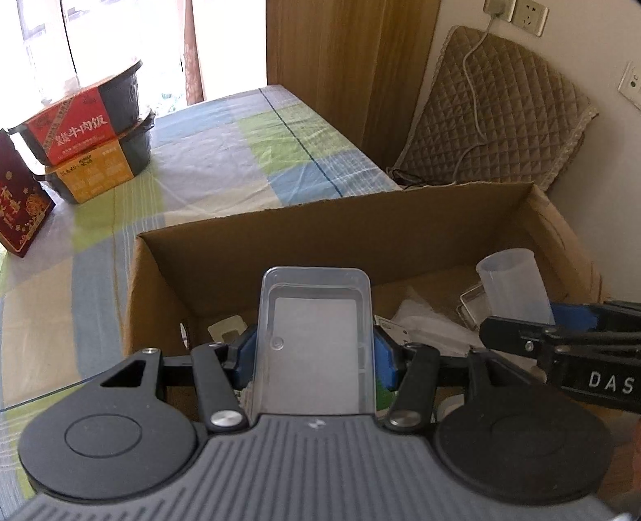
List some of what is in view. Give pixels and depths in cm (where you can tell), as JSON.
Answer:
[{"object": "dark red carton", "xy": [16, 201]}, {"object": "open cardboard box", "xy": [282, 241], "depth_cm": 20.8}, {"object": "clear rectangular plastic tub", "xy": [312, 340]}, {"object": "cup", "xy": [512, 285], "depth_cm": 15.9}, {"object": "checked cloth", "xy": [224, 160], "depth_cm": 41.2}]

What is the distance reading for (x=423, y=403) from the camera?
6.6 centimetres

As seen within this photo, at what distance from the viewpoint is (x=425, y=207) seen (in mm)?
219

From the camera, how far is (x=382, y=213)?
0.212 meters

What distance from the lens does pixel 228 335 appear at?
24.0cm

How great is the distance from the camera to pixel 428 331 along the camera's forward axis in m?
0.255

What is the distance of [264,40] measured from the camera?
483 millimetres

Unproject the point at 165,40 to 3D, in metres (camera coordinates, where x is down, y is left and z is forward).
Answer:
(-1.039, 0.729, 1.018)

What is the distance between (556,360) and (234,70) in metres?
0.902

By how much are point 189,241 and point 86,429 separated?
0.498 ft

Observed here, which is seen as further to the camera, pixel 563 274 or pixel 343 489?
pixel 563 274

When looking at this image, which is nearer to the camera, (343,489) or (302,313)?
(343,489)

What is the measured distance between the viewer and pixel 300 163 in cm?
41.5

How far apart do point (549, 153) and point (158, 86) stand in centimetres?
158.8

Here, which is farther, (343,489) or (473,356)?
(473,356)

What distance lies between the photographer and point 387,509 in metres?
0.037

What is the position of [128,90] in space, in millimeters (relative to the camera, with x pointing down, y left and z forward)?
(-207, 234, 274)

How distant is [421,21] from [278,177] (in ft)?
2.146
